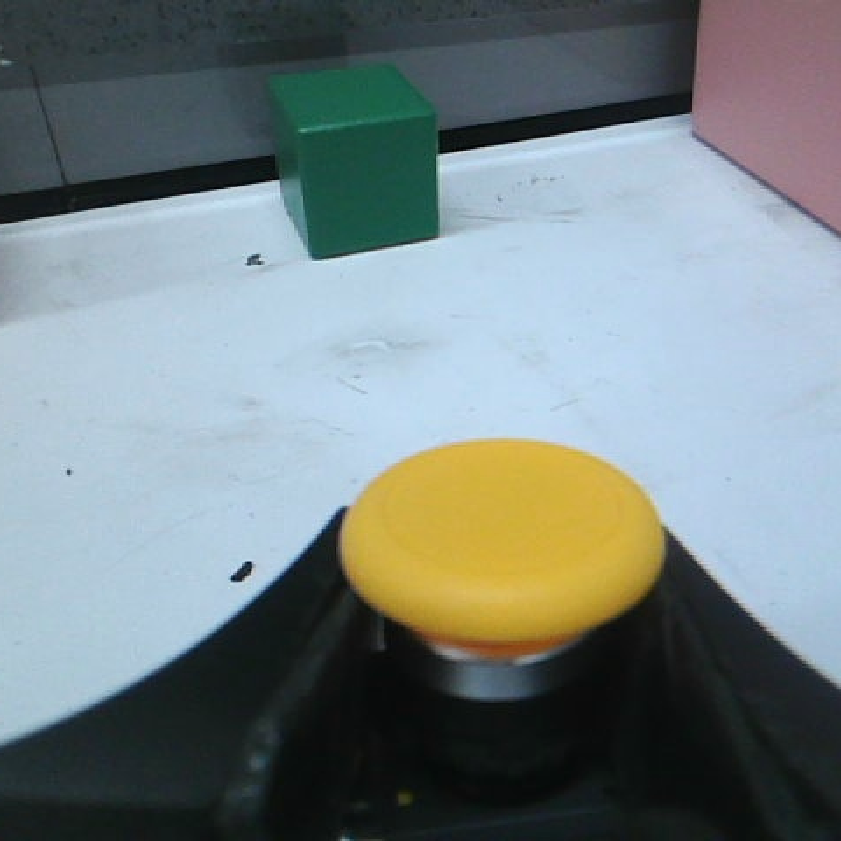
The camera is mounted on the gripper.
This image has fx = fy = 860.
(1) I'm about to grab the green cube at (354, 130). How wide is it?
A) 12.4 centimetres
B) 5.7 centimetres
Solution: B
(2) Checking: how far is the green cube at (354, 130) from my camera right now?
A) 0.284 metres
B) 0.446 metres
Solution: A
